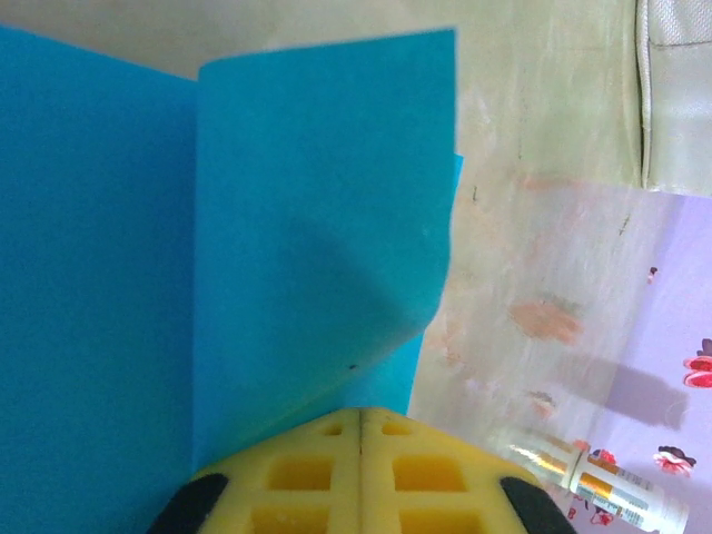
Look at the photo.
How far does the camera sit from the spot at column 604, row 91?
192 millimeters.
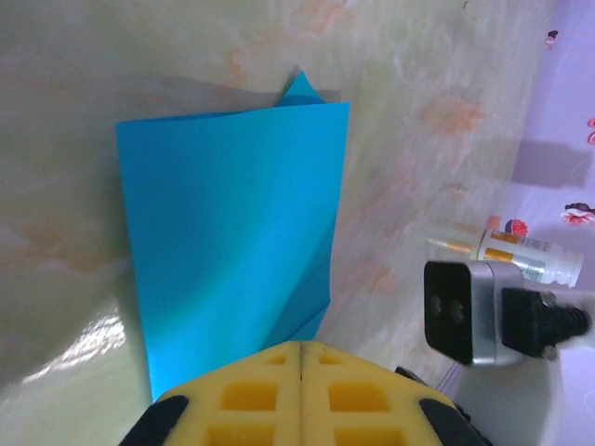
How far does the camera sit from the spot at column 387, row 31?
167 millimeters.
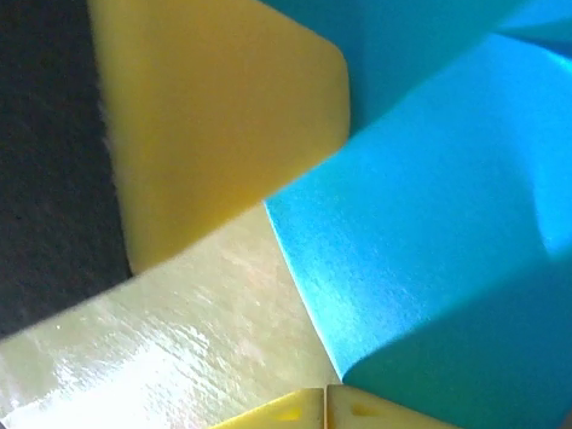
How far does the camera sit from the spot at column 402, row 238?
76 millimeters.
